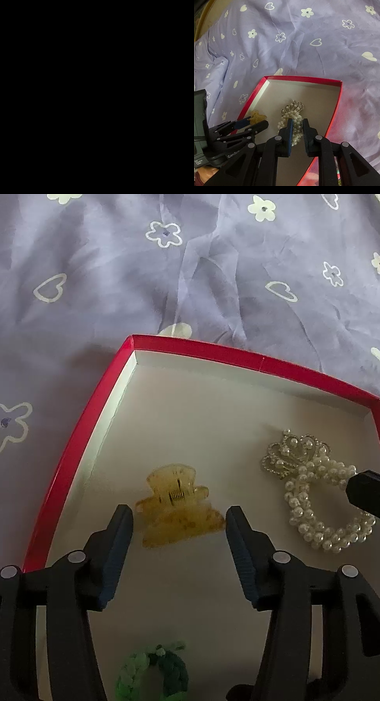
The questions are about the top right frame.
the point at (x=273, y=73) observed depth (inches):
10
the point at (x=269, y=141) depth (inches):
3
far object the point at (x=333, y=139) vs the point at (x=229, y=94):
point at (x=229, y=94)
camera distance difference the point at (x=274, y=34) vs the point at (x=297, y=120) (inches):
6
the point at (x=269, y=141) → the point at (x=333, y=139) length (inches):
3
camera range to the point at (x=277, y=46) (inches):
11
